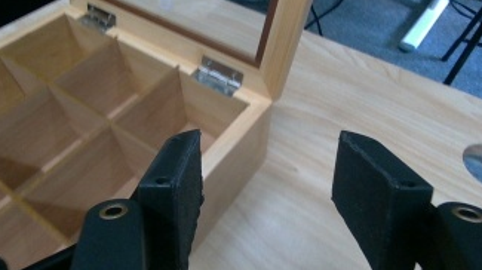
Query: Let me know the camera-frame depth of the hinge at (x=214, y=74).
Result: 24.5 centimetres or so.
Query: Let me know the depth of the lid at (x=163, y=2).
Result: 30.2 centimetres or so.
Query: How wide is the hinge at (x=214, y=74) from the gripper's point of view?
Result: 1.8 centimetres, roughly.
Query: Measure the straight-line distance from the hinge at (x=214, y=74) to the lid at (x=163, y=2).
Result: Close to 11.2 centimetres.
